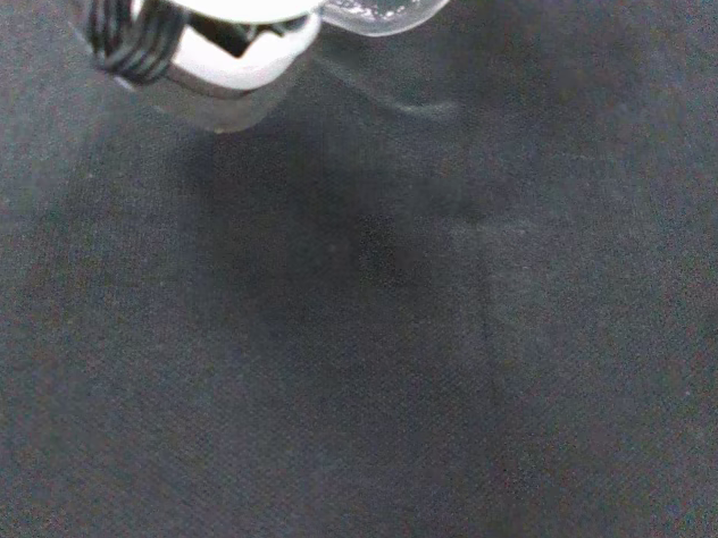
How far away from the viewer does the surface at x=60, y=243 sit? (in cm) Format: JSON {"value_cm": 13}
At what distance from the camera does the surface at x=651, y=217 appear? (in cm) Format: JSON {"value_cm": 14}
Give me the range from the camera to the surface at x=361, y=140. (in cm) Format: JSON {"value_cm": 14}
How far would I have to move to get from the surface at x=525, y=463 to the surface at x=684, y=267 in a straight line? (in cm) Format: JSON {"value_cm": 5}
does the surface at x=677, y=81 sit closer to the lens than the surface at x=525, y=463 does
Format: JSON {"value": false}
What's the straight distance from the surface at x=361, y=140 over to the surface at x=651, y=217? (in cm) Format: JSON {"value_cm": 6}
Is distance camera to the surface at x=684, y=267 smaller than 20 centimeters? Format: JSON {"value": true}
